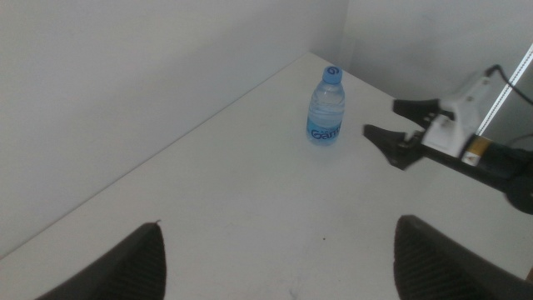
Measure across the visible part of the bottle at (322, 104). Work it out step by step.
True size ≈ 6.1 cm
Edge pixels: (309, 102), (344, 108)
Size in the image = sqrt((344 - 309)^2 + (108 - 102)^2) = 36 px
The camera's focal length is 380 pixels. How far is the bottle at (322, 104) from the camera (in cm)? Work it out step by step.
Depth = focal length * true size / size in the image = 380 * 6.1 / 36 = 64.4 cm
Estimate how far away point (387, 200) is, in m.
0.66
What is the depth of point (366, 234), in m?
0.62
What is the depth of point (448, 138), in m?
0.48
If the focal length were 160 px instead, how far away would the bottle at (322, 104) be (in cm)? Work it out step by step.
Depth = focal length * true size / size in the image = 160 * 6.1 / 36 = 27.1 cm
